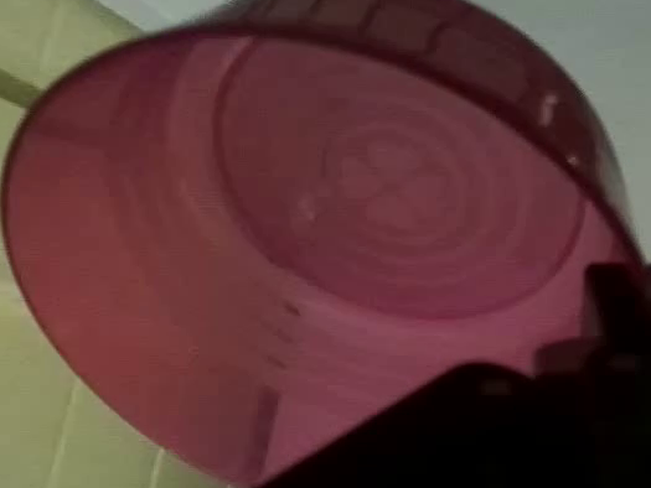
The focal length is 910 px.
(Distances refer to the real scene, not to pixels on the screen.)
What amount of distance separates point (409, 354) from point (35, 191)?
91 mm

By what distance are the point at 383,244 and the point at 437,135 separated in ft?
0.111

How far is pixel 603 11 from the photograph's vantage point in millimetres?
576

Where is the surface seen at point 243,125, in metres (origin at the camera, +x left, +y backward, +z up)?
(0.016, -0.193, 0.025)

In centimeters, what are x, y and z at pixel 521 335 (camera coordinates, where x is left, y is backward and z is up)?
(-4.5, -20.7, -2.1)

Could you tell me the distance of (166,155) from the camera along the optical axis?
0.638ft

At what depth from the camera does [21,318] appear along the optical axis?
0.573 metres

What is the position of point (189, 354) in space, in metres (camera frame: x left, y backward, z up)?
(0.030, -0.214, -0.025)

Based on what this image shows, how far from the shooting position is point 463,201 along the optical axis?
19.6 centimetres

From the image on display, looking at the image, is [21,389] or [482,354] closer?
[482,354]

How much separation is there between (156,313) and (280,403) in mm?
36

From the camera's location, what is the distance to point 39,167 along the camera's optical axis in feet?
0.584

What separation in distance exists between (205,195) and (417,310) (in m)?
0.056

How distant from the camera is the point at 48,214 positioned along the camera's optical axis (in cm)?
18.6

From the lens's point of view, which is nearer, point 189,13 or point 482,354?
point 482,354

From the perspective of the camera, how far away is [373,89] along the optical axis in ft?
0.597

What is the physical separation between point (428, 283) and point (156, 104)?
0.238ft

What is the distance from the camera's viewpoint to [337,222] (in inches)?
8.17

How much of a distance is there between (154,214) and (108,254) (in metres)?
0.012

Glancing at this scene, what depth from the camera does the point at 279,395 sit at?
0.219 m

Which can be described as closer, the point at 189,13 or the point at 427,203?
the point at 427,203
